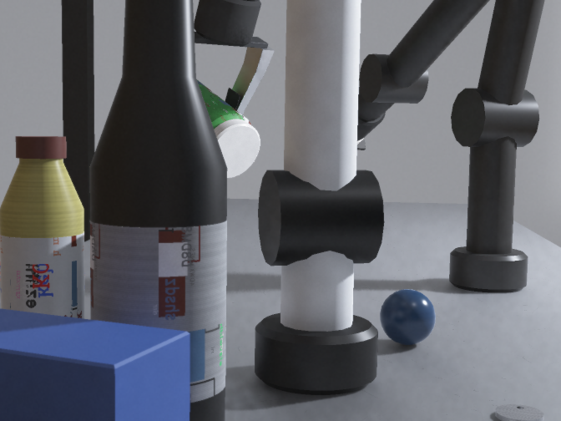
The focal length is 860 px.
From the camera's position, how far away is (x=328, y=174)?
1.637 feet

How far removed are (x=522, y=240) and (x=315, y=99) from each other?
755mm

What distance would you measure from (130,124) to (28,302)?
202 millimetres

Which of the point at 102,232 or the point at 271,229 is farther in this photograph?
the point at 271,229

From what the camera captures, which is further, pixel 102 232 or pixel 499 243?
pixel 499 243

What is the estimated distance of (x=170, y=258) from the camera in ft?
1.15

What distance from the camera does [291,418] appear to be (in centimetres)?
46.1

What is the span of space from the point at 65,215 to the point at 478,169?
44.3 cm

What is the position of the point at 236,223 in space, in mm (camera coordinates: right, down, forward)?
(-68, 20, 1320)

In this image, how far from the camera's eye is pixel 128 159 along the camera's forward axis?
1.143 feet

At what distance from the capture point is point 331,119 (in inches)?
19.52

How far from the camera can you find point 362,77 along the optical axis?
3.327 ft

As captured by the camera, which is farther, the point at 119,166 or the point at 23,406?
the point at 119,166

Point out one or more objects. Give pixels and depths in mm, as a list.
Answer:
- bottle (42, 233): 506 mm
- key (518, 413): 467 mm
- ball (407, 317): 597 mm

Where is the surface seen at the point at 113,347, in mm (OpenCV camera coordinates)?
(-58, 47, 296)

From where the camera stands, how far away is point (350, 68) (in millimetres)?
498

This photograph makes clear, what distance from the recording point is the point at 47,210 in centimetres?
50.6

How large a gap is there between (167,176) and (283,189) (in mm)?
154
